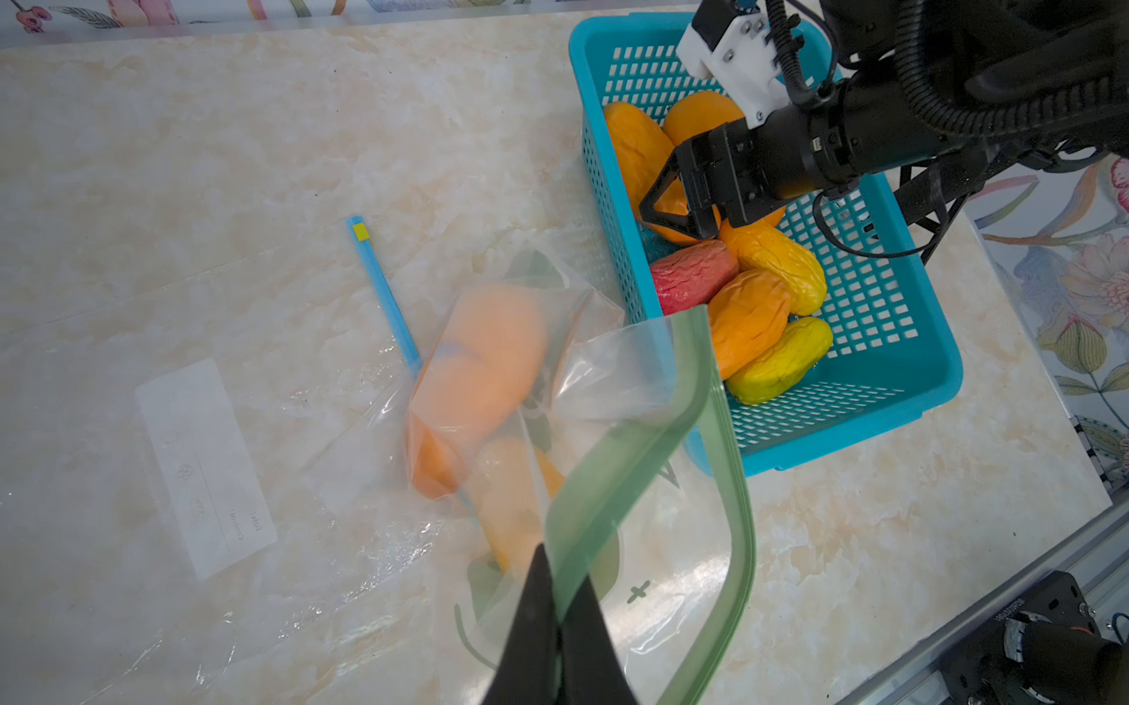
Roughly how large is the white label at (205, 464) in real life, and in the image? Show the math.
Physical size ~ 13.6 cm
Edges: (174, 372), (238, 561)
Size in pixels = sqrt((238 - 174)**2 + (561 - 372)**2) = 200 px
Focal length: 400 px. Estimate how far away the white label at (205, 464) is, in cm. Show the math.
Distance from the camera = focal length * physical size / size in pixels = 400 * 13.6 / 200 = 27.2 cm
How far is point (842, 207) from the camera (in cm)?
36.5
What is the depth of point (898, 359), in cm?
33.5
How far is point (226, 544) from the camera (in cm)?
27.6
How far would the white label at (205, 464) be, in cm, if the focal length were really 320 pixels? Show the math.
Distance from the camera = focal length * physical size / size in pixels = 320 * 13.6 / 200 = 21.8 cm
